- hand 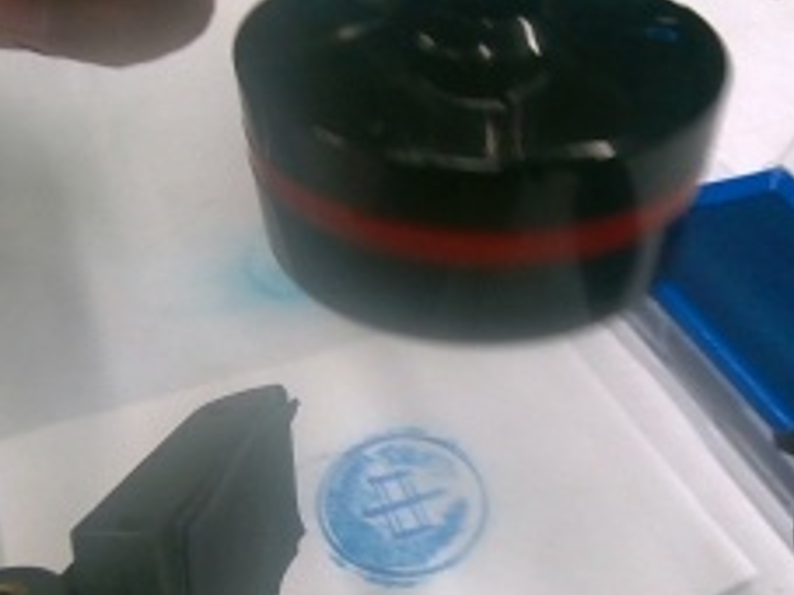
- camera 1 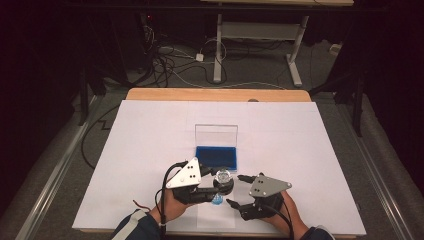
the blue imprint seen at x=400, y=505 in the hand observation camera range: 17.8 centimetres.
